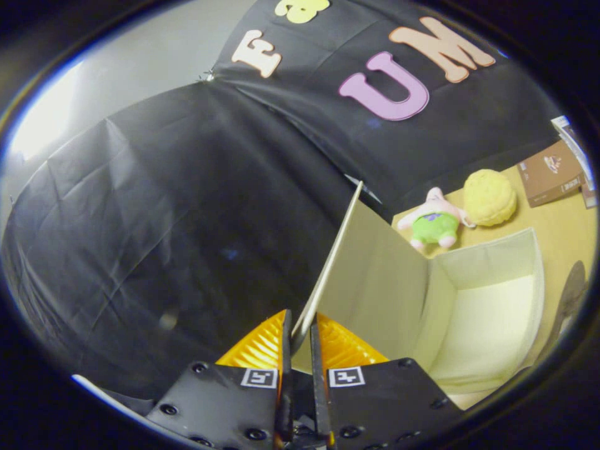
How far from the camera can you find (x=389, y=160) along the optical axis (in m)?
0.861

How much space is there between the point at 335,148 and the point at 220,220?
0.681 meters

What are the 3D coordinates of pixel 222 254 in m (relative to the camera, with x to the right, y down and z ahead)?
(-0.221, 0.094, 0.554)

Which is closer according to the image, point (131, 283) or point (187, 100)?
point (131, 283)

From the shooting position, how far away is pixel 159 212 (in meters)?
0.493

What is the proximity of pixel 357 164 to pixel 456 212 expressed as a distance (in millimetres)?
581

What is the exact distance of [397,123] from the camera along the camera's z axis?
27.89 inches

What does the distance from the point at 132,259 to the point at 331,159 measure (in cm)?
93.9

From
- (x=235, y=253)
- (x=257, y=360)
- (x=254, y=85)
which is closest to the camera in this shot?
(x=257, y=360)

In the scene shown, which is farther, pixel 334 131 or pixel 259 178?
pixel 334 131

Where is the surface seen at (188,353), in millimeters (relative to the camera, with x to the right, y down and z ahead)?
(-303, 389, 382)

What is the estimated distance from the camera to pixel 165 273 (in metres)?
0.444

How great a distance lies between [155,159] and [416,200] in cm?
114.6

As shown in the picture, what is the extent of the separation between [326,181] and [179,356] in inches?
35.51

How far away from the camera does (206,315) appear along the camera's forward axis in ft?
1.503

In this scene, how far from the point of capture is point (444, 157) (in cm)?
68.7

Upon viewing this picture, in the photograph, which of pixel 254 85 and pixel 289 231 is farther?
pixel 254 85

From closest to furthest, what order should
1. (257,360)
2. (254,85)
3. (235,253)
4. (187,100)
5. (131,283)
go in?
(257,360) < (131,283) < (235,253) < (187,100) < (254,85)

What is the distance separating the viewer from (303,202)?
0.777 meters

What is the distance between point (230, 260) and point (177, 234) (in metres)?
0.180

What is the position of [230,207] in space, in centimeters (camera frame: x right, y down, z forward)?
(-22.0, -6.4, 62.2)

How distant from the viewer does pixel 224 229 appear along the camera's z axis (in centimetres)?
58.5

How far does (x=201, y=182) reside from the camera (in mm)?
599
